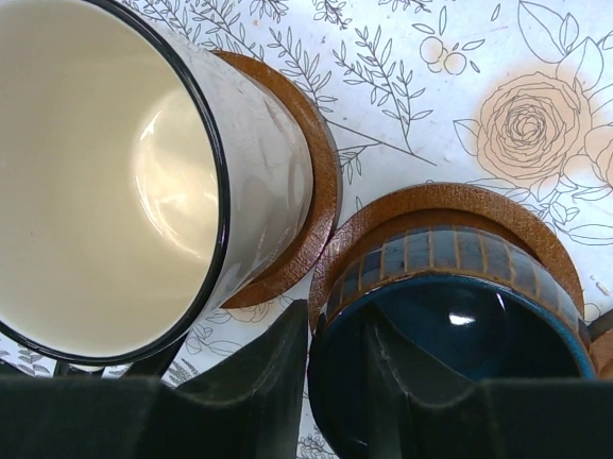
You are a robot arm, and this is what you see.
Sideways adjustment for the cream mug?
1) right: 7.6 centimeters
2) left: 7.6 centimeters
2

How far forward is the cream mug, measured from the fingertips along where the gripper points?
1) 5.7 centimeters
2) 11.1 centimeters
1

